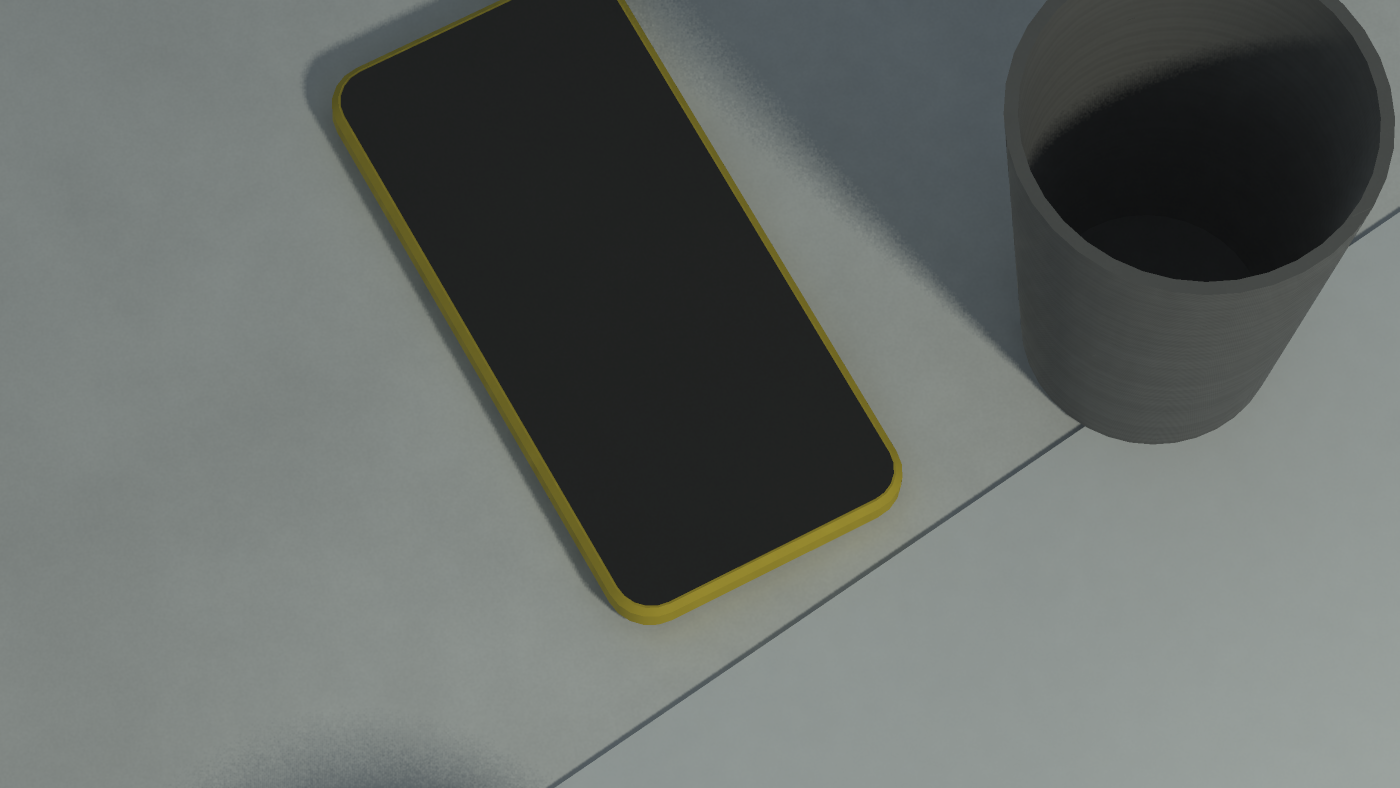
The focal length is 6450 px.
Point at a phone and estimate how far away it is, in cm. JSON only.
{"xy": [617, 300], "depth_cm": 144.2}
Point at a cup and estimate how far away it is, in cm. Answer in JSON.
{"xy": [1183, 194], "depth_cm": 144.9}
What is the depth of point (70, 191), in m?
1.457
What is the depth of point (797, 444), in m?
1.430
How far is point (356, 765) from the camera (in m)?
1.405
